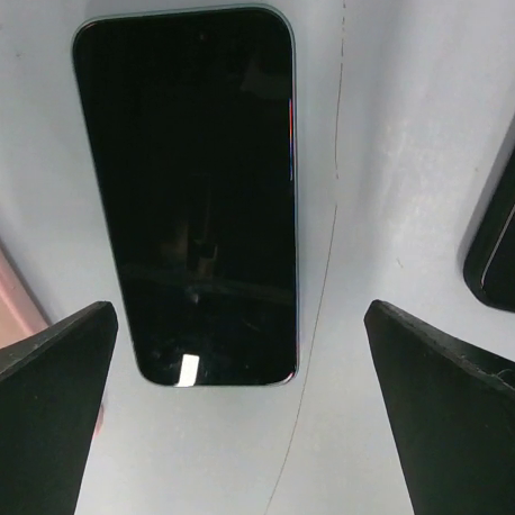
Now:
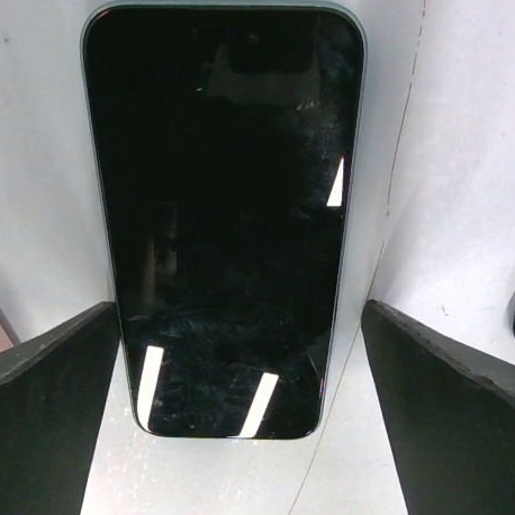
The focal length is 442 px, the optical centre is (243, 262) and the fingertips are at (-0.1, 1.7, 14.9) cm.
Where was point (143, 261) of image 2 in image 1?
[135, 233]
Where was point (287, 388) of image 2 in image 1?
[266, 337]
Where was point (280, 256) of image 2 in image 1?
[248, 222]
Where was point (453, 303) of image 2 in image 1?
[407, 255]
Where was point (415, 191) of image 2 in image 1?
[358, 157]
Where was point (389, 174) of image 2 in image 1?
[333, 143]
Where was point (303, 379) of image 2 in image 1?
[279, 328]
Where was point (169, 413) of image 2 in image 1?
[167, 363]
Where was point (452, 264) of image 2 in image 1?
[401, 219]
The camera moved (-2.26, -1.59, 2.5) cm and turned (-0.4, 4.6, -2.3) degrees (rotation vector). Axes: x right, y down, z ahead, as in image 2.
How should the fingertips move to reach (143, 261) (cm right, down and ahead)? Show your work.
Match in image 1: (135, 233)
Lens distortion: small
Without the rotation = (135, 233) rotated by (0.4, -4.6, 2.3) degrees = (98, 224)
Shift in x = 98 - 143 = -45 px
Pixels from centre = 98 - 243 = -145 px
Depth = (focal length * move right - pixels from centre * move ahead) / shift = (442 * (-2.26) - (-145) * 2.5) / (-45) = (-998.92 - (-362.5)) / (-45) = -636.42 / (-45) = 14.1 cm
Right of the camera = (x - centre x) * depth / focal length = (143 - 243) * 14.1 / 442 = -3.2 cm
Down from the camera = (y - centre y) * depth / focal length = (261 - 262) * 14.1 / 442 = 0.0 cm
Offset = (right, down, depth) - fingertips = (-3.2, 0.0, 14.1) - (-0.1, 1.7, 14.9) = (-3.1, -1.7, -0.8) cm
Would the fingertips close on that exact spot? maybe
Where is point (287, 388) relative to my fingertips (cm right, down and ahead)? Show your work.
Match in image 1: (266, 337)
Lens distortion: small
Without the rotation = (266, 337) rotated by (0.4, -4.6, 2.3) degrees = (228, 334)
Shift in x = 228 - 287 = -59 px
Pixels from centre = 228 - 243 = -15 px
Depth = (focal length * move right - pixels from centre * move ahead) / shift = (442 * (-2.26) - (-15) * 2.5) / (-59) = (-998.92 - (-37.5)) / (-59) = -961.42 / (-59) = 16.3 cm
Right of the camera = (x - centre x) * depth / focal length = (287 - 243) * 16.3 / 442 = 1.6 cm
Down from the camera = (y - centre y) * depth / focal length = (388 - 262) * 16.3 / 442 = 4.6 cm
Offset = (right, down, depth) - fingertips = (1.6, 4.6, 16.3) - (-0.1, 1.7, 14.9) = (1.7, 2.9, 1.4) cm
Would the fingertips close on that exact spot? no
